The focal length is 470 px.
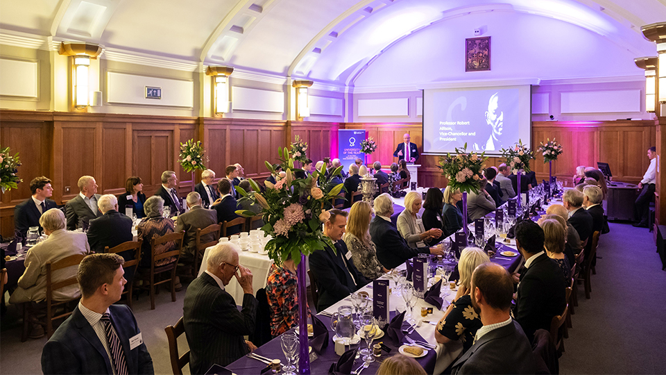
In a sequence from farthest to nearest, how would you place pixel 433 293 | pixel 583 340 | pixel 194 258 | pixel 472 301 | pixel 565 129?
pixel 565 129 > pixel 194 258 > pixel 583 340 > pixel 433 293 > pixel 472 301

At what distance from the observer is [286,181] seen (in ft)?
8.11

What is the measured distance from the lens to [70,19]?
761 cm

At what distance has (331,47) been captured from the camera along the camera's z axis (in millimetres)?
13656

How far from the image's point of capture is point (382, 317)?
3133mm

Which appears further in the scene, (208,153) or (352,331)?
(208,153)

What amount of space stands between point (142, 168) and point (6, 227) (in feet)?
8.74

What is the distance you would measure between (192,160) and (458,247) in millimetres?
6223

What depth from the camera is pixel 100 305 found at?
101 inches

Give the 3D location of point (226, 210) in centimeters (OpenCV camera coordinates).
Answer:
(-158, 33, 698)

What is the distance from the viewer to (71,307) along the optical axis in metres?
5.48

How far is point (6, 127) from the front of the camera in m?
7.19

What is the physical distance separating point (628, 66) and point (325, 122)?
8.59 meters

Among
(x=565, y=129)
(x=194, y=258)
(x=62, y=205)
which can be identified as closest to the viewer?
(x=194, y=258)

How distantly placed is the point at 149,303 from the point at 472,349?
4690mm

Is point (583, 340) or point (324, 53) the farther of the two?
point (324, 53)

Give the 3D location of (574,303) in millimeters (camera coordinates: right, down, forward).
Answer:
(3033, 1462, 5930)

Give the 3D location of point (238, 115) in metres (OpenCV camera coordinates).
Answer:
(-2.33, -1.78, 11.67)

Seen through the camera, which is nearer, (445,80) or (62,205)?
(62,205)

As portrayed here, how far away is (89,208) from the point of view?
6664 millimetres

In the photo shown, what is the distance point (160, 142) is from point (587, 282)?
8100 millimetres

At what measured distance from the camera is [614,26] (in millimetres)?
11227

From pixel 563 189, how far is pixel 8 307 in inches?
414
